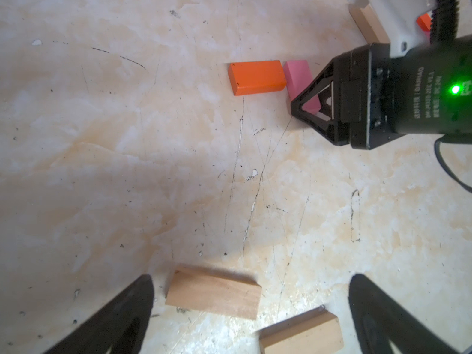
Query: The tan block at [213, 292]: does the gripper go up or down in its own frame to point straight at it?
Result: Go down.
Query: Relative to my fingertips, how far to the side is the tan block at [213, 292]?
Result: 3.0 cm left, approximately.
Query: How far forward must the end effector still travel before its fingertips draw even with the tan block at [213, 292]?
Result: Around 4.3 cm forward.
